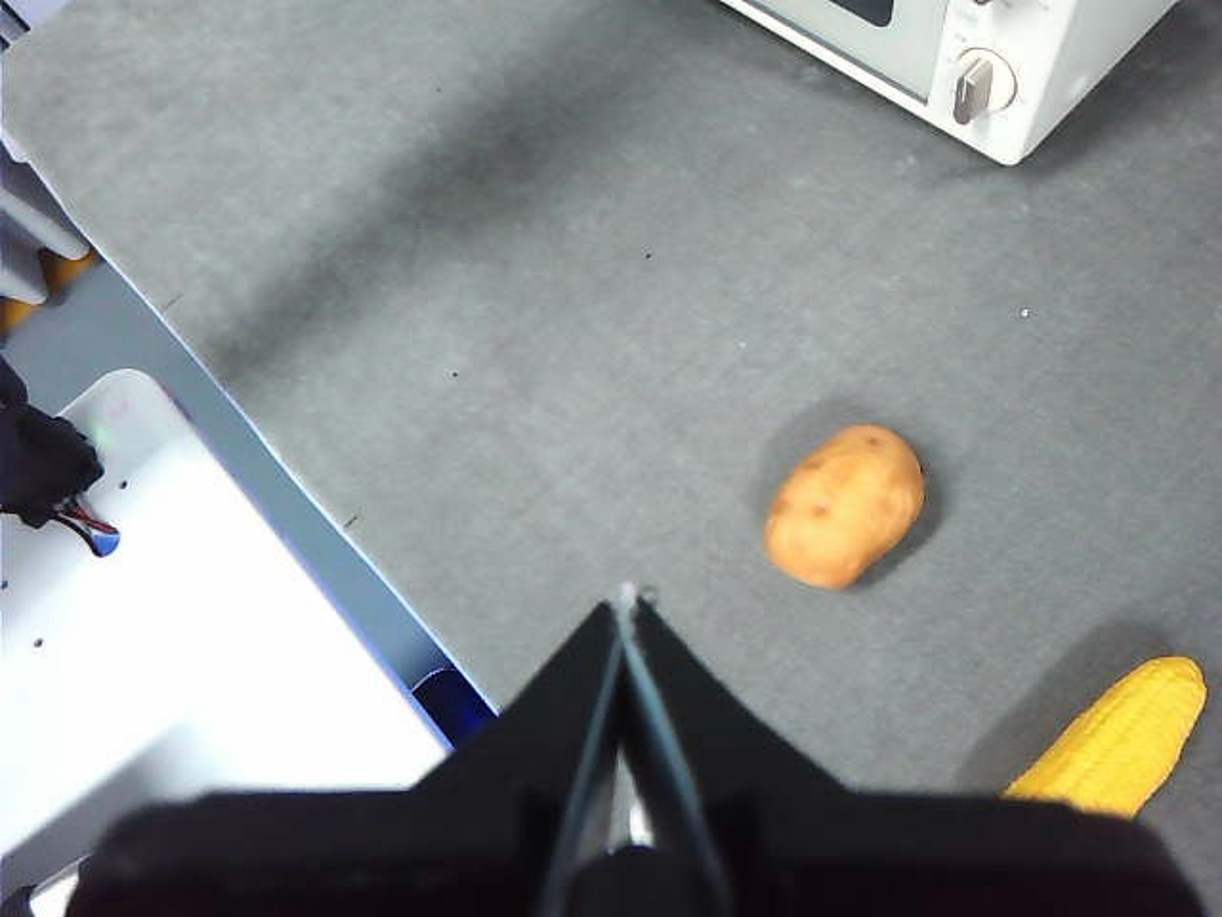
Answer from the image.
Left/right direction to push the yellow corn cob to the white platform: left.
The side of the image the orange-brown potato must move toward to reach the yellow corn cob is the right.
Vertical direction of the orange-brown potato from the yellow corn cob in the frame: up
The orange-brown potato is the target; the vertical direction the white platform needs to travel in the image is up.
